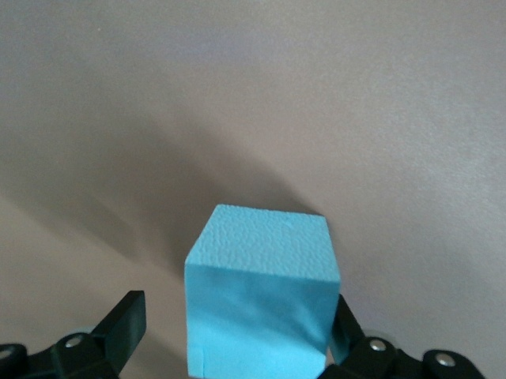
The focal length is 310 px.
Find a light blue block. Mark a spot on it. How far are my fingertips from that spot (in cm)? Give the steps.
Where the fingertips would meet: pixel (236, 308), depth ≈ 16.4 cm
Light blue block: pixel (261, 293), depth ≈ 11.5 cm
Forward = object depth - fingertip depth = 11.5 - 16.4 = -4.9 cm
Right of the fingertips ≈ 1.3 cm
Down from the fingertips ≈ -2.4 cm
Distance = √(forward² + right² + down²) = √((-4.9)² + 1.3² + (-2.4)²) = 5.6 cm
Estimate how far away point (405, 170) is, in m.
0.150
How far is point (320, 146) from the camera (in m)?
0.150
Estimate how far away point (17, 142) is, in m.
0.167
